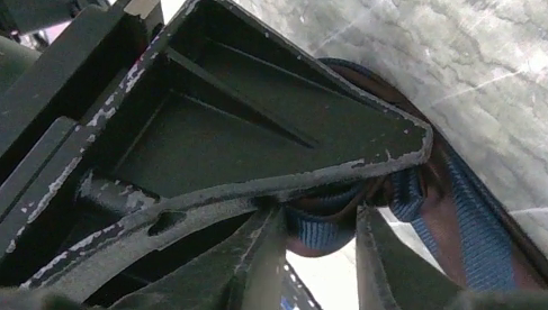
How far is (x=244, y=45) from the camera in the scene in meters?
0.148

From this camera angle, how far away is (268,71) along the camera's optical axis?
14.8 centimetres

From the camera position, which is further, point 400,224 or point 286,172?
point 400,224

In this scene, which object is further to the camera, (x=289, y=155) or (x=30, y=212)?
(x=289, y=155)

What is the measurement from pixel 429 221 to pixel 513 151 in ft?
0.164

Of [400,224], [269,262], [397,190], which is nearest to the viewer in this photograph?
[269,262]

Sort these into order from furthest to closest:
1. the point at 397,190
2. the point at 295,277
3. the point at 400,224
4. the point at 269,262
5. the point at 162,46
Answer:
the point at 295,277
the point at 400,224
the point at 397,190
the point at 162,46
the point at 269,262

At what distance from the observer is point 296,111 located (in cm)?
14.2

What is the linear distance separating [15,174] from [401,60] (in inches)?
4.21

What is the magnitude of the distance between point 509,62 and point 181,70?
0.084 m

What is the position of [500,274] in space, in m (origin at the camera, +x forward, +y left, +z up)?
(0.144, -0.070, -0.037)

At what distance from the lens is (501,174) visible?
13.4 centimetres

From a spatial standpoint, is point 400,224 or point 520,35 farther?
point 400,224

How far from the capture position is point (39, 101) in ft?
0.407

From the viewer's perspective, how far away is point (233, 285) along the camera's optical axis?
8.3 centimetres

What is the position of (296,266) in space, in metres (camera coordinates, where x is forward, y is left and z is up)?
(0.342, -0.017, -0.078)

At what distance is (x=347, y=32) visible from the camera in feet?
0.546

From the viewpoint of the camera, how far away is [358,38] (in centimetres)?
16.3

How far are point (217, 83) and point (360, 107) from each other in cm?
4.3

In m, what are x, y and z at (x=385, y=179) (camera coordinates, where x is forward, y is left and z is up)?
(0.158, -0.037, -0.008)

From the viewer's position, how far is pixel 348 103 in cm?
14.5

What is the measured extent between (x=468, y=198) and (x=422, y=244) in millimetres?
48
